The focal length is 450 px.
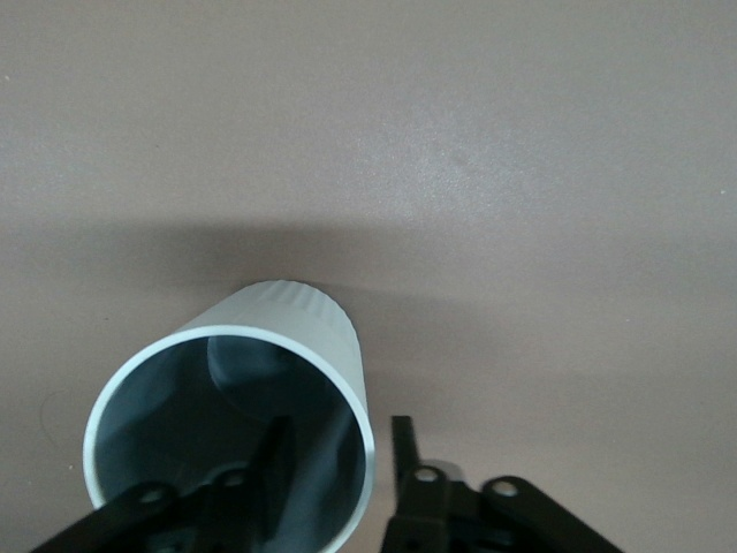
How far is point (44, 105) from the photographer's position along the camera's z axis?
7.40 inches

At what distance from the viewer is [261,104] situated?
0.628 feet

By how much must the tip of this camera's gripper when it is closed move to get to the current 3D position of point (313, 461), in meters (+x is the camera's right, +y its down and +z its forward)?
(-0.013, 0.015, 0.019)

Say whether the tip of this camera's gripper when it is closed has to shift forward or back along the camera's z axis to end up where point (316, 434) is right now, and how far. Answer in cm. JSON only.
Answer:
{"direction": "forward", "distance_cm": 3.8}

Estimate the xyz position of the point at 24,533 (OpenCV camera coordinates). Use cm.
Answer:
(-17.3, 12.7, 22.1)

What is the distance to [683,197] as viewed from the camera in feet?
0.67

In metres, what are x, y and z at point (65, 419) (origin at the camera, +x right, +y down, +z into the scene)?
(-0.147, 0.068, 0.212)

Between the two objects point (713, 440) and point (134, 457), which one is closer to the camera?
point (134, 457)

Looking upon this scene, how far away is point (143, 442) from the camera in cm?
15.6

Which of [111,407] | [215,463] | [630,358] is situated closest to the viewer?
[111,407]

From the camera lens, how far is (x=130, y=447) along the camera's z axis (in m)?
0.15

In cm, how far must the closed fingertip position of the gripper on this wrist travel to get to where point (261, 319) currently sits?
5.6

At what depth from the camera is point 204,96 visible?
0.19 meters

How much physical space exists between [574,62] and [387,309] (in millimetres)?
136

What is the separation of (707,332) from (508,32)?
170 millimetres

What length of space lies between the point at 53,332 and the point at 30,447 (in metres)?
0.06

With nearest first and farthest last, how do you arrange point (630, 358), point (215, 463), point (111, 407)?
point (111, 407) → point (215, 463) → point (630, 358)

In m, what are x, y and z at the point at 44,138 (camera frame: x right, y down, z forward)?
(-0.141, -0.060, 0.190)

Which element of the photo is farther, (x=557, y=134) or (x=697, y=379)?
(x=697, y=379)

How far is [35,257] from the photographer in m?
0.20

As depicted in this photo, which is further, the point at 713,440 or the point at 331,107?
the point at 713,440

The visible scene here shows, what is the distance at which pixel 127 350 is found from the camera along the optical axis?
20.8 cm

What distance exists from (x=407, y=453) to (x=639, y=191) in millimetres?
162

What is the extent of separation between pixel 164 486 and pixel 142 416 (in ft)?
0.17

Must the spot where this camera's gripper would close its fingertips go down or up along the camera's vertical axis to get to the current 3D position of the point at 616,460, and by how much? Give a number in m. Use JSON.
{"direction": "down", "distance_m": 0.033}

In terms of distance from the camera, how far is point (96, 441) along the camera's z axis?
13.1 cm

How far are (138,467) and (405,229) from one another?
5.47 inches
